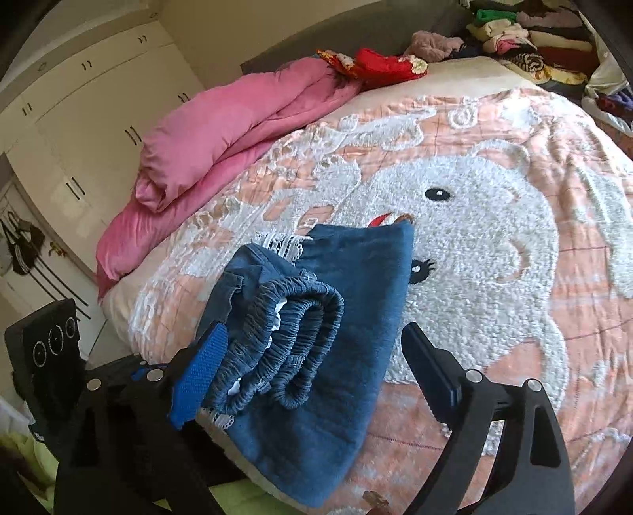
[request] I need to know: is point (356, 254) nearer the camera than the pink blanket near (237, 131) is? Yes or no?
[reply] yes
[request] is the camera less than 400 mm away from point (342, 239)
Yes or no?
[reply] yes
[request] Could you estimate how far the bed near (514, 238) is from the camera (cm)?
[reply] 15.6 cm
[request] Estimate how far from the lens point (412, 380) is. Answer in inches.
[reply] 5.6 in
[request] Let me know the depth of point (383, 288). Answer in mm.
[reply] 177 mm
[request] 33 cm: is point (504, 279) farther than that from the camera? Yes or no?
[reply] no
